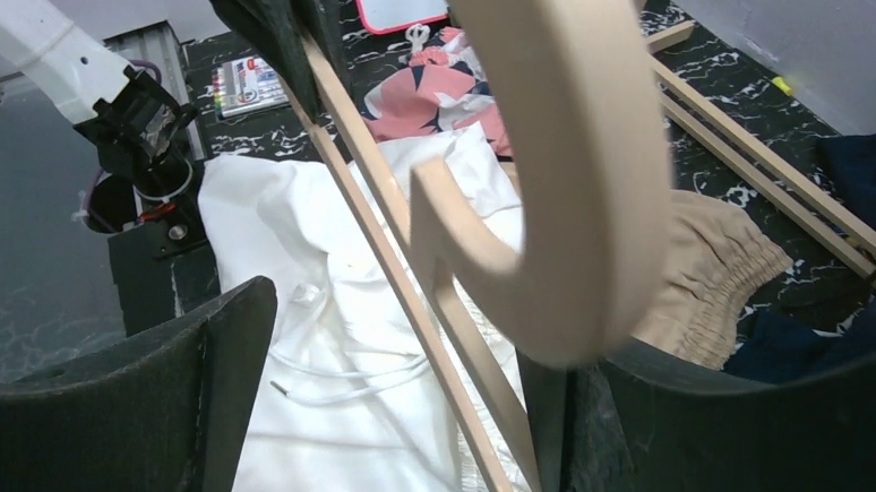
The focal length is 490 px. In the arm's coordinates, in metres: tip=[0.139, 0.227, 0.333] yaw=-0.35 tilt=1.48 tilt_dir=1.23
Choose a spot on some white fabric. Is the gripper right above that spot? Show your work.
White fabric: pixel (370, 441)
Spot straight below the gripper: (422, 459)
Gap right in the picture ≈ -0.043 m
Gap up in the picture ≈ 0.015 m
Picture right, in the arm's axes = (cos(yaw), sin(yaw)) = (cos(-0.35), sin(-0.35)) = (0.939, -0.343)
Picture up, in the arm's axes = (-sin(yaw), cos(yaw)) = (0.343, 0.939)
Move = gap right × picture right + gap up × picture up = -0.043 × (0.939, -0.343) + 0.015 × (0.343, 0.939) = (-0.035, 0.029) m
Target = tip + move = (0.139, 0.227) + (-0.035, 0.029) = (0.104, 0.256) m
Distance to move = √((-0.035)² + 0.029²) = 0.045 m
Lined up (within 0.02 m)? 0.045 ≥ 0.02, so no
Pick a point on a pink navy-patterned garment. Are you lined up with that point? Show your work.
Pink navy-patterned garment: pixel (434, 98)
Spot straight below the gripper: (422, 459)
Gap right in the picture ≈ 0.021 m
Gap up in the picture ≈ 0.369 m
Picture right, in the arm's axes = (cos(yaw), sin(yaw)) = (cos(-0.35), sin(-0.35)) = (0.939, -0.343)
Picture up, in the arm's axes = (-sin(yaw), cos(yaw)) = (0.343, 0.939)
Move = gap right × picture right + gap up × picture up = 0.021 × (0.939, -0.343) + 0.369 × (0.343, 0.939) = (0.146, 0.339) m
Target = tip + move = (0.139, 0.227) + (0.146, 0.339) = (0.285, 0.566) m
Distance to move = √(0.146² + 0.339²) = 0.369 m
Lined up (within 0.02 m)? 0.369 ≥ 0.02, so no
